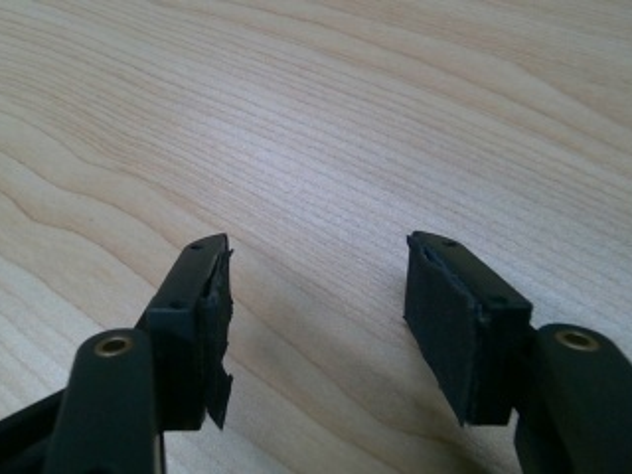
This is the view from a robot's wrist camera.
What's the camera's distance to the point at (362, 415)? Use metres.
0.104

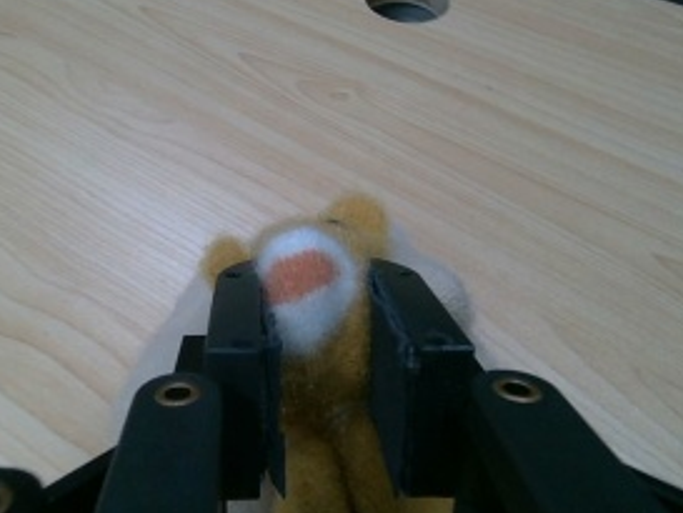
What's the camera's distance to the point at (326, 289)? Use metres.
0.095

